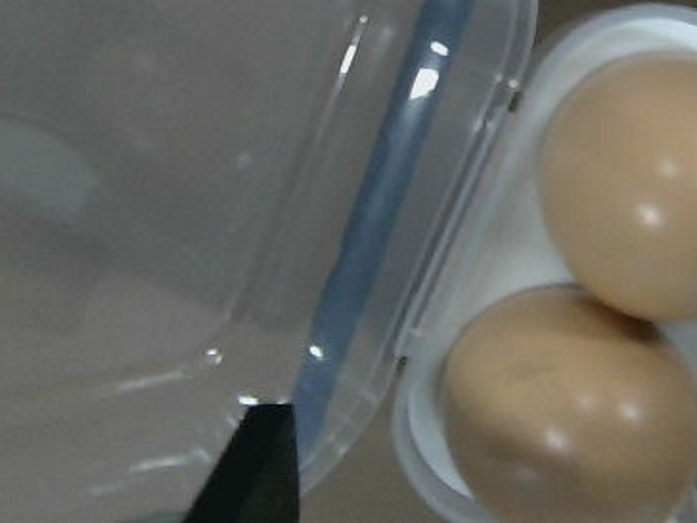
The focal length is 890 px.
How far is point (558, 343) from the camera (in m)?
0.14
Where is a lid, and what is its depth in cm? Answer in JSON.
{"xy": [190, 62], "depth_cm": 17.7}
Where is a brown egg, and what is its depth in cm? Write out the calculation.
Pixel: (573, 409)
Edges: (447, 362), (693, 482)
Span in pixels = √((693 − 447)² + (482 − 362)²) = 274 px
Real span ≈ 4.4 cm
Distance = focal length × real span / span in pixels = 890 × 4.4 / 274 = 14.3 cm
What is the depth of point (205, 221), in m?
0.18
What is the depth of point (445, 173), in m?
0.17
